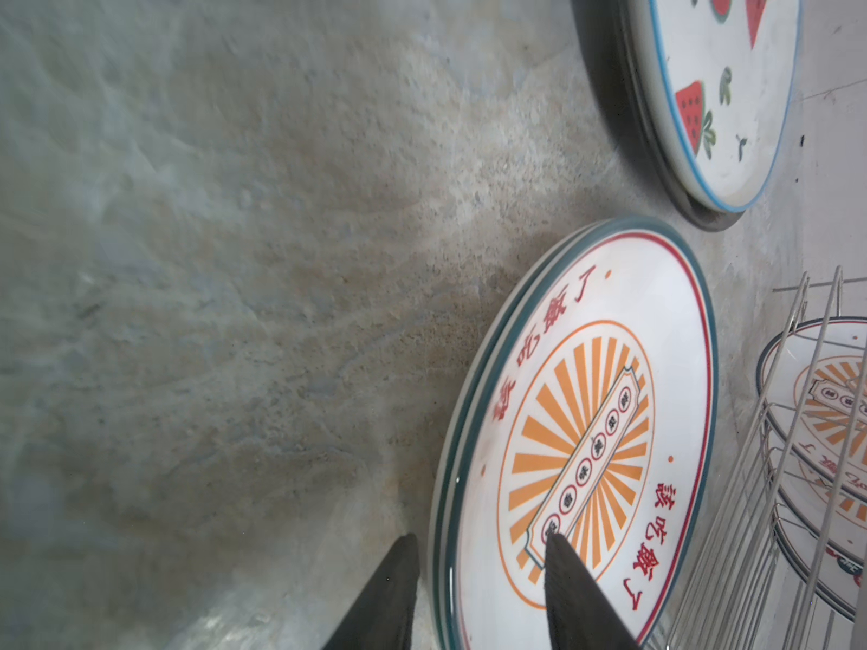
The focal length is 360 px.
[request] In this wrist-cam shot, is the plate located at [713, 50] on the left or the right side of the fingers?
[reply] Right.
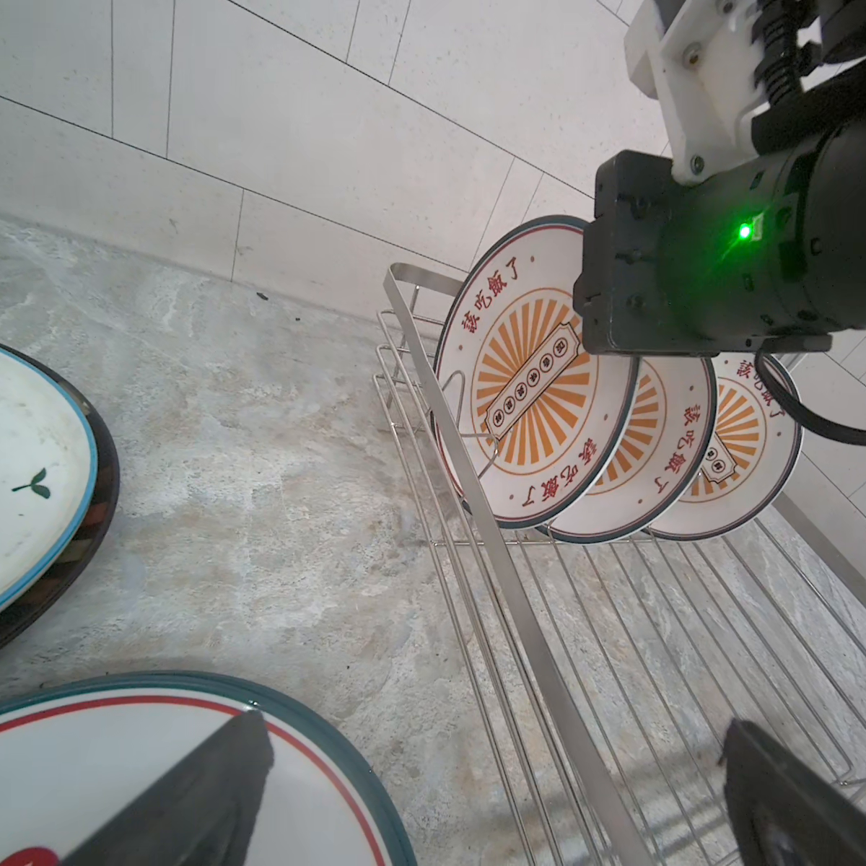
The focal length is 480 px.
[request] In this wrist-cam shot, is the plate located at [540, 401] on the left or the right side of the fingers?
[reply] Right.
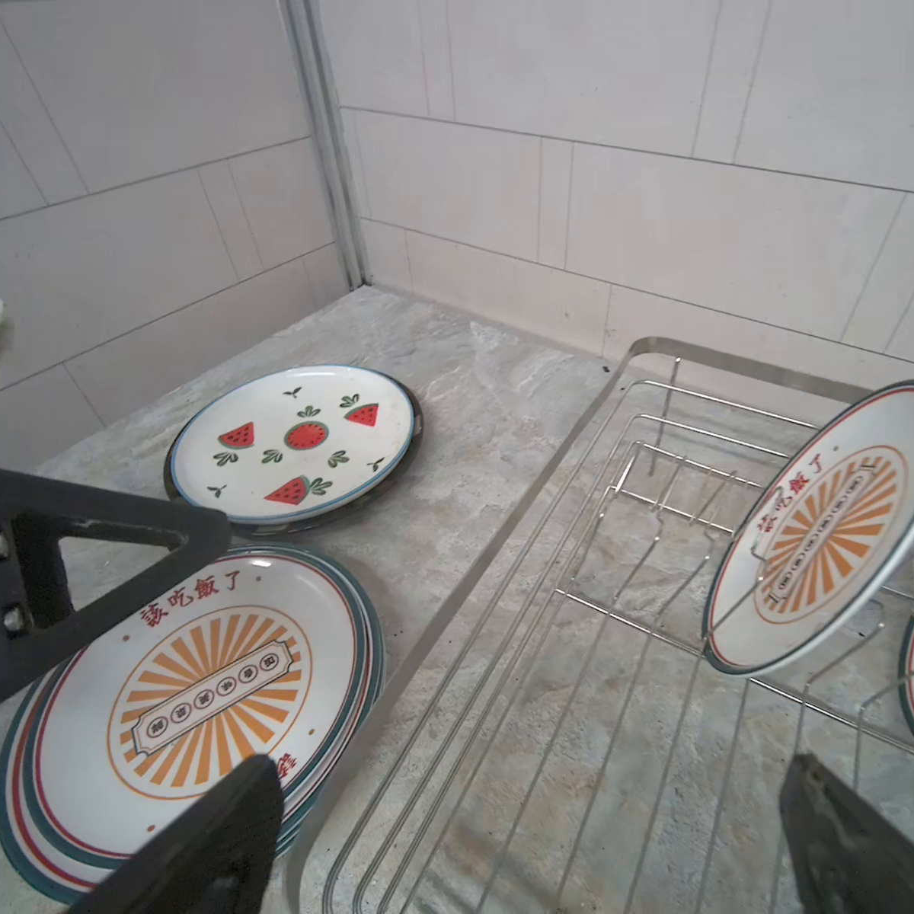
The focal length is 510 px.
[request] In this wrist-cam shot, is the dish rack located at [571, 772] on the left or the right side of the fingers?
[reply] Right.
